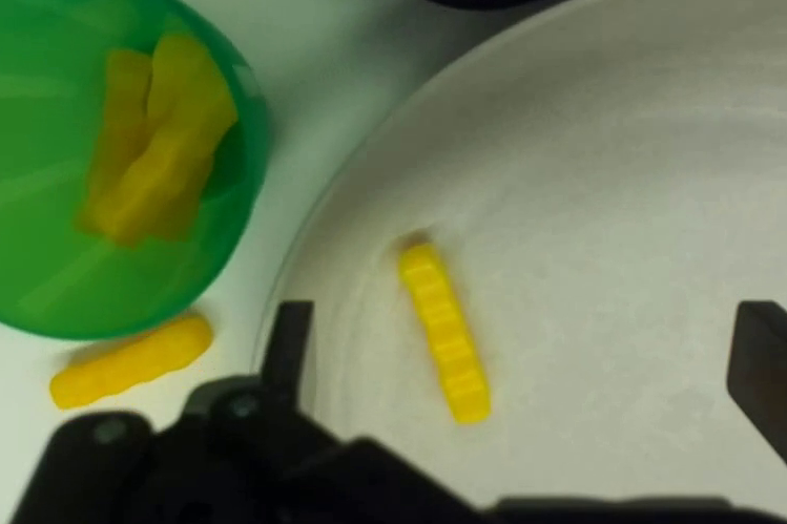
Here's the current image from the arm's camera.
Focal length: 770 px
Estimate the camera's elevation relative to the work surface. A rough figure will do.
~23 centimetres.
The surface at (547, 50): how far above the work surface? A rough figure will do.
~3 centimetres.
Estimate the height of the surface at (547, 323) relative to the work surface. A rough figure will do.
~0 centimetres.
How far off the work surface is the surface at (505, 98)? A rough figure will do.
~2 centimetres.
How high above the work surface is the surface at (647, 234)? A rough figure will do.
~0 centimetres.
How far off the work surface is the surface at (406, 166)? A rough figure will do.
~2 centimetres.
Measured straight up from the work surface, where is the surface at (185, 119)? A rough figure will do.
~4 centimetres.
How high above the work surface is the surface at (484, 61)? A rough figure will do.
~3 centimetres.
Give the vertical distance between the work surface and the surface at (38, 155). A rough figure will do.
~3 centimetres.
